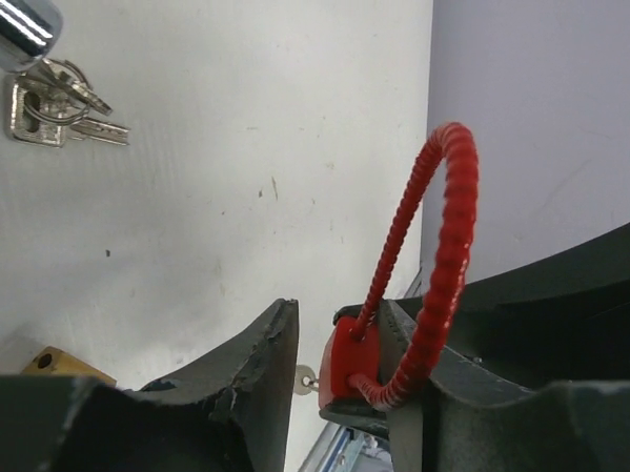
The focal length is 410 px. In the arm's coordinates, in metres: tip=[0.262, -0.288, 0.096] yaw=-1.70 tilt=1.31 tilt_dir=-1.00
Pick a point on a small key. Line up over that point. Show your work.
Small key: pixel (87, 128)
Where the gripper would land: (164, 285)
Error right in the picture ~ -0.032 m
Error up in the picture ~ 0.061 m
Picture right, in the arm's axes = (cos(yaw), sin(yaw)) = (cos(-1.70), sin(-1.70)) = (-0.129, -0.992)
Picture up, in the arm's axes = (-sin(yaw), cos(yaw)) = (0.992, -0.129)
Move = error right * picture right + error up * picture up = -0.032 * (-0.129, -0.992) + 0.061 * (0.992, -0.129) = (0.065, 0.024) m
Goal = tip + move = (0.262, -0.288) + (0.065, 0.024) = (0.327, -0.264) m
Distance to move = sqrt(0.065**2 + 0.024**2) = 0.069 m
Lined up to begin with (within 0.02 m)? 0.069 >= 0.02, so no
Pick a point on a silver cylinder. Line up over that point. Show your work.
Silver cylinder: pixel (32, 23)
Where the gripper would land: (164, 285)
Error right in the picture ~ -0.059 m
Error up in the picture ~ 0.082 m
Picture right, in the arm's axes = (cos(yaw), sin(yaw)) = (cos(-1.70), sin(-1.70)) = (-0.129, -0.992)
Picture up, in the arm's axes = (-sin(yaw), cos(yaw)) = (0.992, -0.129)
Move = error right * picture right + error up * picture up = -0.059 * (-0.129, -0.992) + 0.082 * (0.992, -0.129) = (0.089, 0.048) m
Goal = tip + move = (0.262, -0.288) + (0.089, 0.048) = (0.351, -0.240) m
Distance to move = sqrt(0.089**2 + 0.048**2) = 0.101 m
Lined up to begin with (within 0.02 m)? 0.101 >= 0.02, so no
